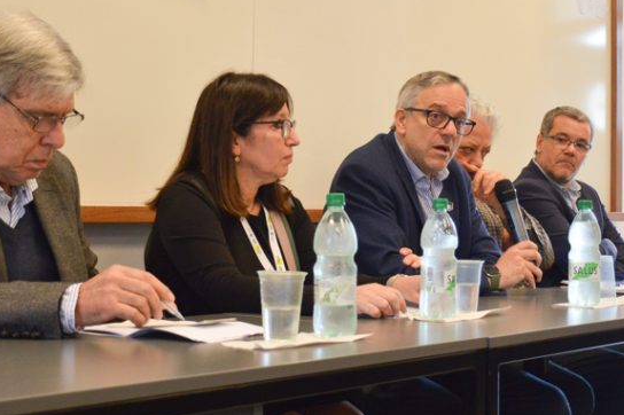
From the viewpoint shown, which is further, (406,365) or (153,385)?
(406,365)

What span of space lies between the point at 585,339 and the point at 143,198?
1.40 m

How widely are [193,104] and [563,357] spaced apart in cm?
125

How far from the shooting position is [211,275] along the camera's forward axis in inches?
84.2

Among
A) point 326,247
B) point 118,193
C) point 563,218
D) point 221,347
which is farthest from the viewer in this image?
point 563,218

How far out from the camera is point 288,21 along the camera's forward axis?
3.40 meters

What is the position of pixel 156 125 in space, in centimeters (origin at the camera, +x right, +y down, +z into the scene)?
(-43, -23, 299)

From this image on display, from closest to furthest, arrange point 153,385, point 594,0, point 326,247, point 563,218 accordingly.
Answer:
point 153,385
point 326,247
point 563,218
point 594,0

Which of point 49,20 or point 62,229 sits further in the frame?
point 49,20

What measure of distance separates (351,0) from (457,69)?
2.27 feet

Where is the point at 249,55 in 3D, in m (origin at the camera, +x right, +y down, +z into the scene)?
(-0.19, -0.46, 3.26)

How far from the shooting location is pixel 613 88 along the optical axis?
5215mm

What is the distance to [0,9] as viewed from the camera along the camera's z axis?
8.48 feet

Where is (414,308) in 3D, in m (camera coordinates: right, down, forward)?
(0.21, 0.21, 2.23)

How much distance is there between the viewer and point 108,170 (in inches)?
113

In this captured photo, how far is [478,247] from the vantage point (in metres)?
3.07

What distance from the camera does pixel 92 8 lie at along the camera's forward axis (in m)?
2.80

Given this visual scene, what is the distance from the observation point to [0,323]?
1656mm

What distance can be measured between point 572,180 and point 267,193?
160cm

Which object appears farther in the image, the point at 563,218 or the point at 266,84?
the point at 563,218

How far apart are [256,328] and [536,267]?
3.73 feet

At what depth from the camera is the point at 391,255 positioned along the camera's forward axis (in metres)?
2.68

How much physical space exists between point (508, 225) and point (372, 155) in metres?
0.80
